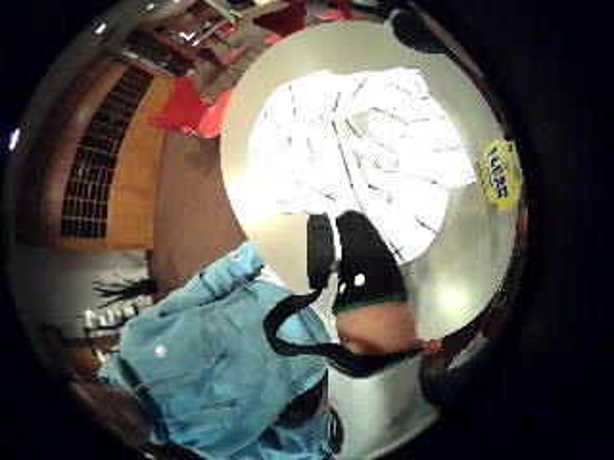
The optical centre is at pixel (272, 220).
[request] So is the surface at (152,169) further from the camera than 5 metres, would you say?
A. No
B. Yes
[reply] A
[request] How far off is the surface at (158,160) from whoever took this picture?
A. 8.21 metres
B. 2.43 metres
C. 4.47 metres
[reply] B
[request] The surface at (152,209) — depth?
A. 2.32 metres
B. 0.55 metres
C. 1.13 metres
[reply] A
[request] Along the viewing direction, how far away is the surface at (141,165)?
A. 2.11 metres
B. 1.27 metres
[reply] A
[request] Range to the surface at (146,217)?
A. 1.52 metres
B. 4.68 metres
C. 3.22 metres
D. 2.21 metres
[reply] D
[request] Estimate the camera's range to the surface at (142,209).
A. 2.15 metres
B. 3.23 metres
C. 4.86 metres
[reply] A
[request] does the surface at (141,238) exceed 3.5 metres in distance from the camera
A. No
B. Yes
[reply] A
